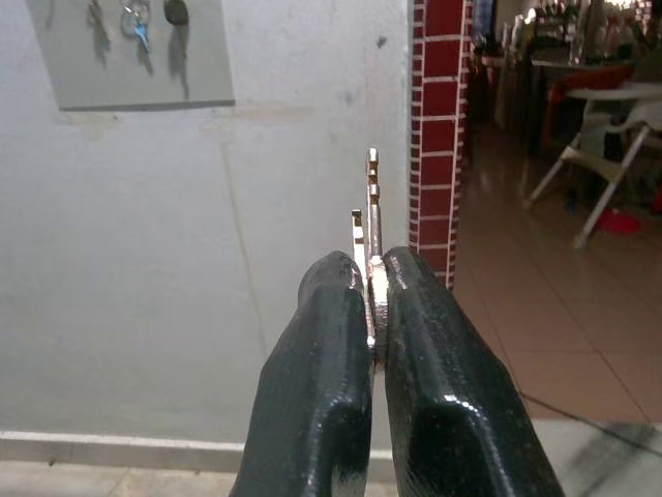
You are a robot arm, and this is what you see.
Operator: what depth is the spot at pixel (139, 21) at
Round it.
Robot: about 59 cm
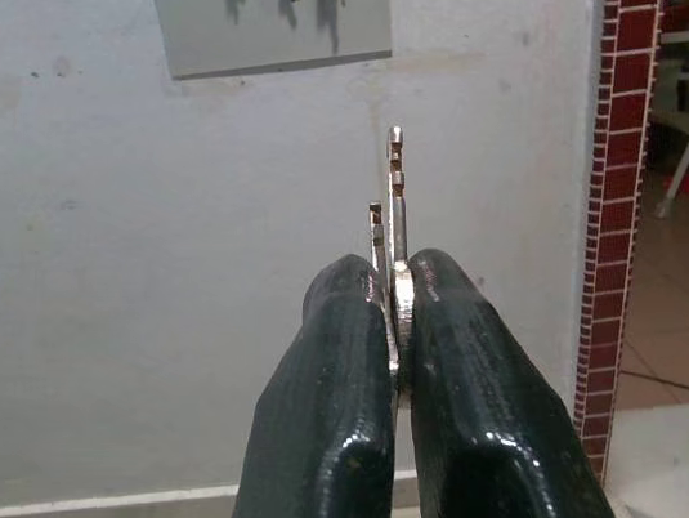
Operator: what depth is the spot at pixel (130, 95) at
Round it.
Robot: about 69 cm
